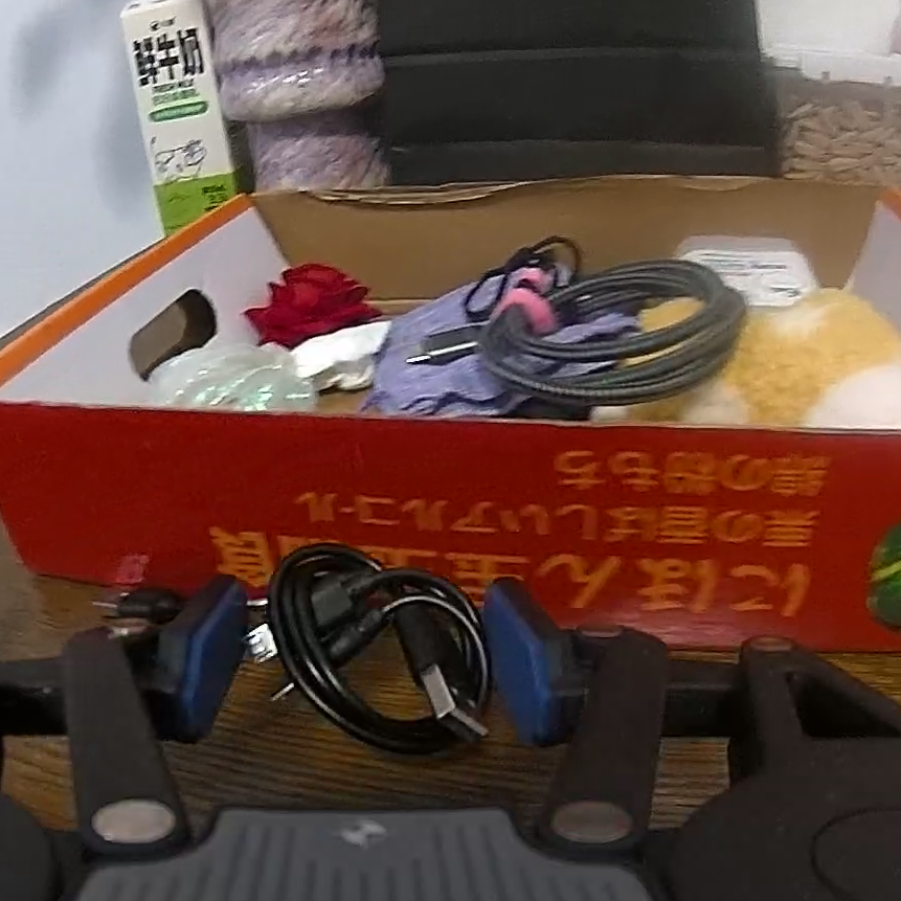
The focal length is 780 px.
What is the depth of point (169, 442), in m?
0.191
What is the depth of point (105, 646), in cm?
8.9
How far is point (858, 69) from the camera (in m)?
0.372
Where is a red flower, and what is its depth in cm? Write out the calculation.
Position in the image: (315, 298)
Edges: (250, 321), (361, 284)
Apparent span = √((361 − 250)² + (321 − 284)²) = 117 px
Physical span ≈ 5.5 cm
Distance from the camera = focal length × physical span ÷ apparent span = 780 × 5.5 ÷ 117 = 36.7 cm
